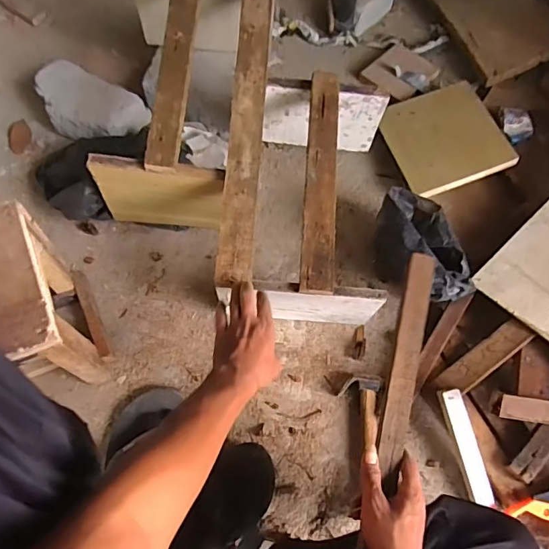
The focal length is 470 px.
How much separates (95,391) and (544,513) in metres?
0.70

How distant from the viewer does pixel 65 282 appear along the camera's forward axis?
0.79 meters

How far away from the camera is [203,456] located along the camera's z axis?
40.2 cm

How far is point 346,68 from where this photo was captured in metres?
1.09

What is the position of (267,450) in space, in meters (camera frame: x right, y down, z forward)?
(-0.011, 0.279, 0.719)

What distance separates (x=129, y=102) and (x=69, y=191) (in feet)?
0.73

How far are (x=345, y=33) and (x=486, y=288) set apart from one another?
65.2 centimetres

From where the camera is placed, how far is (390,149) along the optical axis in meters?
0.95

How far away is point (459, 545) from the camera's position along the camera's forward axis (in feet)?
1.59

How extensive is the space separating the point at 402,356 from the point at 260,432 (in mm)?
286

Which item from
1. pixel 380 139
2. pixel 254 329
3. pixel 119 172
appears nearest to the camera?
pixel 254 329

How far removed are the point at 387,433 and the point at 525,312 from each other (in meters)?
0.38

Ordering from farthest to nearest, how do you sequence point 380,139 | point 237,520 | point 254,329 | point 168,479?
point 380,139, point 237,520, point 254,329, point 168,479

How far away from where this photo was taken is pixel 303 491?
27.69 inches

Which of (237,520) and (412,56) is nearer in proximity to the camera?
(237,520)

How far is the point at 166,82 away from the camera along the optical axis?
0.76 m

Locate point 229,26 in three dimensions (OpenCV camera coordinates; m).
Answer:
(-0.082, -0.443, 0.913)

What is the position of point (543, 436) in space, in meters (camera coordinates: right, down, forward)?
(0.402, 0.244, 0.687)

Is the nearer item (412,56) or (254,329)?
(254,329)

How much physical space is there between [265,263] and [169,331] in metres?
0.21

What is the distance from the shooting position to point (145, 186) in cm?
74.6

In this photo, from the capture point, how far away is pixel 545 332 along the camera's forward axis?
0.73 meters
